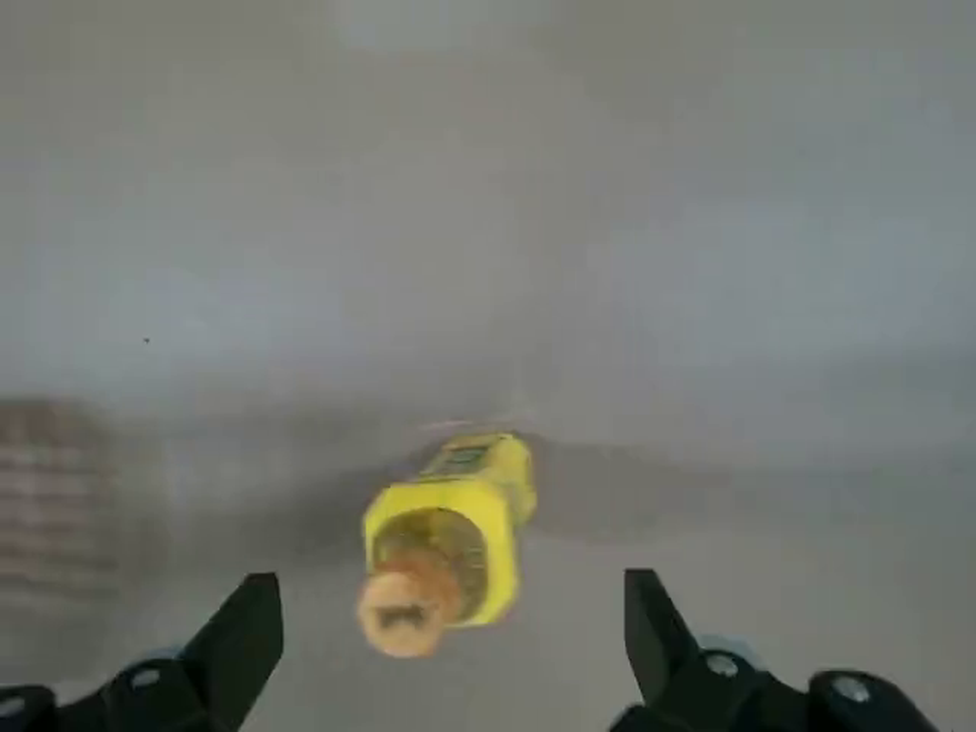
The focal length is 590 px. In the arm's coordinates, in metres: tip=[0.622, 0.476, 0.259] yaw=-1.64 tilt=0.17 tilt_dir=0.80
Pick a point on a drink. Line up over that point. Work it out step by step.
Drink: at (450, 534)
Going straight down, the gripper lands at: (494, 506)
Error right in the image: about -0.015 m
Error up in the image: about -0.007 m
Image right, in the arm's axes = (cos(yaw), sin(yaw)) = (cos(-1.64), sin(-1.64)) = (-0.069, -0.998)
Image up, in the arm's axes = (-sin(yaw), cos(yaw)) = (0.998, -0.069)
Move = error right * image right + error up * image up = -0.015 * (-0.069, -0.998) + (-0.007) * (0.998, -0.069) = (-0.006, 0.015) m
New position = tip + move = (0.622, 0.476) + (-0.006, 0.015) = (0.616, 0.491) m
Distance to move = sqrt((-0.006)^2 + 0.015^2) = 0.016 m
Lined up before moving (within 0.02 m)? 0.016 < 0.02, so yes
